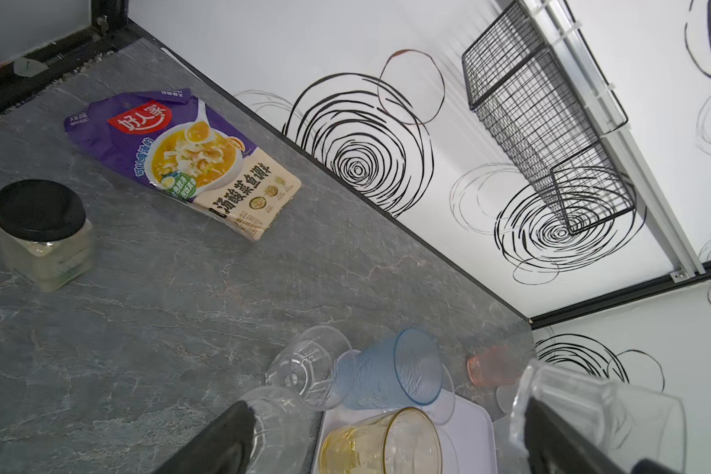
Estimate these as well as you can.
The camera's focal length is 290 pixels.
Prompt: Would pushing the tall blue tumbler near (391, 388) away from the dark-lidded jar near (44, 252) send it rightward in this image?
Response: Yes

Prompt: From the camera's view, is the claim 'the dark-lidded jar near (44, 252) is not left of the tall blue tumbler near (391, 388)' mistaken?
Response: Yes

